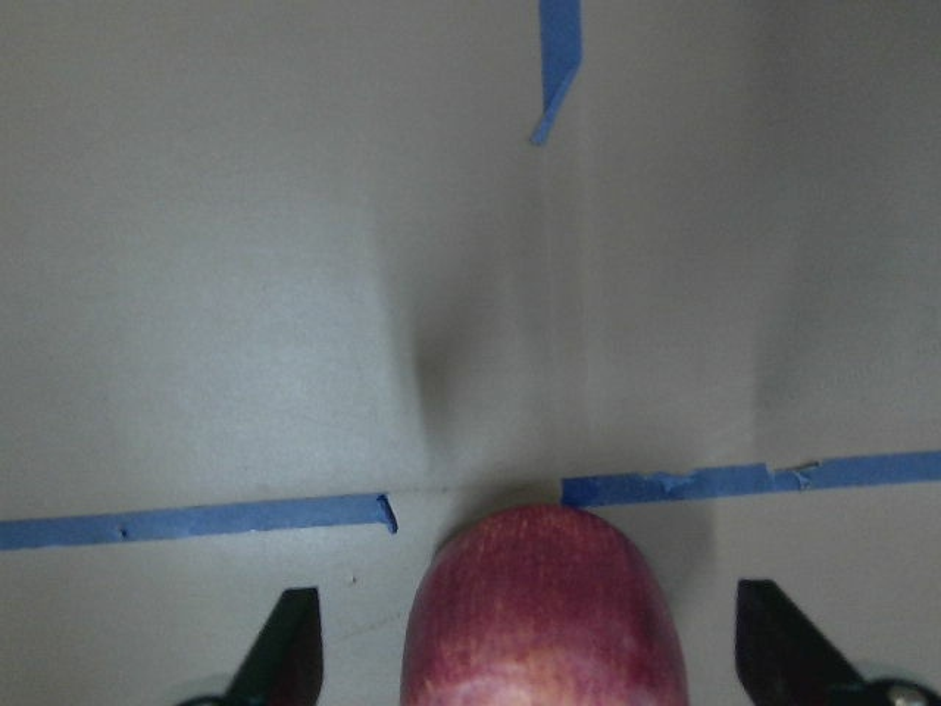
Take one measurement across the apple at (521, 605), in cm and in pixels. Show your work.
Physical size ≈ 6.3 cm
Opposite edges: (413, 605), (666, 605)
Size in pixels = 666 − 413 = 253 px
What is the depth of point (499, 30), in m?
0.164
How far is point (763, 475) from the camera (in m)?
0.198
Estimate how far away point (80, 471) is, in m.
0.199
